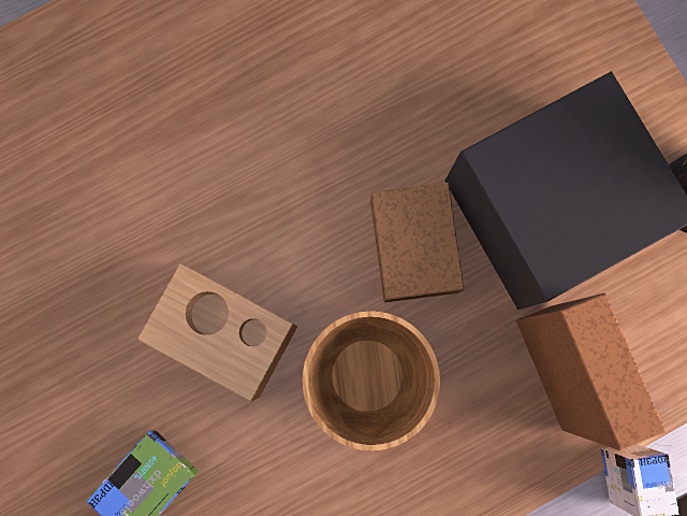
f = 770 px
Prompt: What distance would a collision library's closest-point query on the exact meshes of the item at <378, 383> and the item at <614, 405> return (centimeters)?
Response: 6.6 cm

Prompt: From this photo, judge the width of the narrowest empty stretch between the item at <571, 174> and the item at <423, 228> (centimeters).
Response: 0.4 cm

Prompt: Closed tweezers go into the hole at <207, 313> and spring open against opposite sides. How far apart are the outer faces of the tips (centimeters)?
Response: 2.6 cm

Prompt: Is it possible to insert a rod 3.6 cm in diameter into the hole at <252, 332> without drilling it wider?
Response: No

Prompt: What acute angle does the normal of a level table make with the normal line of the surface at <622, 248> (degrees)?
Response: 0 degrees

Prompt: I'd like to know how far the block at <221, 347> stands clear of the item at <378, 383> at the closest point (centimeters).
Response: 2.0 cm

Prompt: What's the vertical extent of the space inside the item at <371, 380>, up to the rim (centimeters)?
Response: 8.7 cm

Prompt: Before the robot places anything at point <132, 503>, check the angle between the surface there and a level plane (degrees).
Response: 0 degrees

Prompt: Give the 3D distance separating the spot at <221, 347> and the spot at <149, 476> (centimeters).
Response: 9.5 cm

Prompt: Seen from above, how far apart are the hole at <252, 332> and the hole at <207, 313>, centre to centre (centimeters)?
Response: 2.9 cm

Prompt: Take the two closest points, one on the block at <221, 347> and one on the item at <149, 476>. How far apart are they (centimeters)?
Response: 4.8 cm

